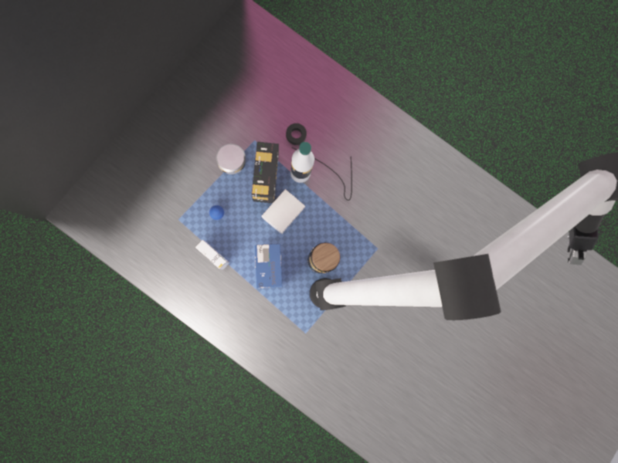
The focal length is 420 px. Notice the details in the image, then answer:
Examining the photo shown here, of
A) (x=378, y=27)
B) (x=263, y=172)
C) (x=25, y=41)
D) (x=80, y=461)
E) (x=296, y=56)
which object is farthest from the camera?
(x=378, y=27)

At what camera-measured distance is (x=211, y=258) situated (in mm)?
1146

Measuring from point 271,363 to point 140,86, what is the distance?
86.5 cm

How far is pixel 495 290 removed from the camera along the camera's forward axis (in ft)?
1.69

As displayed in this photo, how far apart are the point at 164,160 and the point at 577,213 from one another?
105.1 cm

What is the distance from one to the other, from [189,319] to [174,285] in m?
0.10

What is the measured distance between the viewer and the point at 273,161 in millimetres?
1180

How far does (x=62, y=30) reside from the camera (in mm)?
840

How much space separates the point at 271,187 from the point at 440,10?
6.050ft

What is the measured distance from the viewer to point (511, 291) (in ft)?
4.17

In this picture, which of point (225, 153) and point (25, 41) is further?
point (225, 153)

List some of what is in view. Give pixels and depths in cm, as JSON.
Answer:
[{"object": "can", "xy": [231, 158], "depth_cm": 122.7}, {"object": "box", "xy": [212, 255], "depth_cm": 114.7}]

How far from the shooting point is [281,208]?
4.005 ft

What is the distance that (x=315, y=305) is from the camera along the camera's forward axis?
1.19 meters

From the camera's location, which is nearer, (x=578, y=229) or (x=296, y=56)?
(x=578, y=229)

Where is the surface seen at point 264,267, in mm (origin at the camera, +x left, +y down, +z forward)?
(111, 90, 1054)

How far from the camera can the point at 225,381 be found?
2018 mm

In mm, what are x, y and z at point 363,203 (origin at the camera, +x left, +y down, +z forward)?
(-165, -85, 1274)
